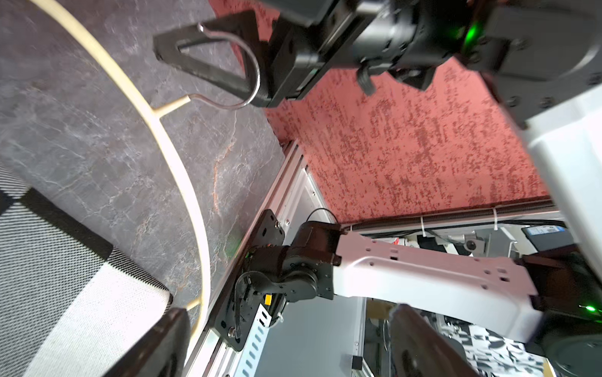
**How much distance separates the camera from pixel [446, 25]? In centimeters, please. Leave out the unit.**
16.1

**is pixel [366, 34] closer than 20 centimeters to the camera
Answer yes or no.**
yes

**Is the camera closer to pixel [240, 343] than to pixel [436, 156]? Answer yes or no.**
yes

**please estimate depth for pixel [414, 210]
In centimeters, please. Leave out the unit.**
66.1

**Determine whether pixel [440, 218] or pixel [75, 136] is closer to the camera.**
pixel [75, 136]

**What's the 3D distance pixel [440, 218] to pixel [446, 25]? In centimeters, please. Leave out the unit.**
55.4

